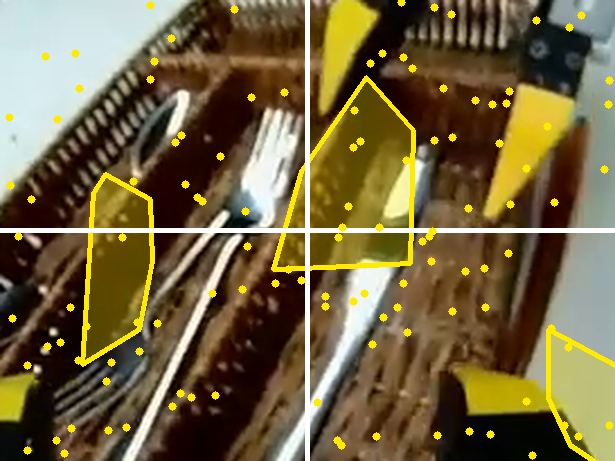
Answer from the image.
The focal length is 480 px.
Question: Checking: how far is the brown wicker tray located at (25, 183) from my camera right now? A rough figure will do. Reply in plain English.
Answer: The brown wicker tray located at (25, 183) lies at roughly 24 cm from the camera.

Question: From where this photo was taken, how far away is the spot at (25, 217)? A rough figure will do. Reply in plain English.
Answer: The camera is separated from the spot at (25, 217) by 25 cm.

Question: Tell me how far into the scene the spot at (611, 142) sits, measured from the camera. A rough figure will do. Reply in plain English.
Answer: The spot at (611, 142) appears at a camera distance of 23 cm.

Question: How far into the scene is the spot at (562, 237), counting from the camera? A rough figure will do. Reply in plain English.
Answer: The estimated depth of the spot at (562, 237) from the camera is 20 cm.

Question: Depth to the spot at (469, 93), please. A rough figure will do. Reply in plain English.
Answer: The spot at (469, 93) lies at roughly 22 cm from the camera.

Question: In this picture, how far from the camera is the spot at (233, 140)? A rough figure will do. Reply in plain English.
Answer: Along the camera's viewing axis, the spot at (233, 140) is 28 cm out.

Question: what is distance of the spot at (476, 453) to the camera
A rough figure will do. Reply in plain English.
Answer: In camera coordinates, the spot at (476, 453) has a depth of 8 cm.

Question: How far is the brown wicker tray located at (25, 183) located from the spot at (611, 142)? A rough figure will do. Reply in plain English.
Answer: A straight line from the brown wicker tray located at (25, 183) to the spot at (611, 142) would be 34 cm long.

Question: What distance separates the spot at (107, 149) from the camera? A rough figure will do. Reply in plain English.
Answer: The spot at (107, 149) is at a depth of 29 cm.

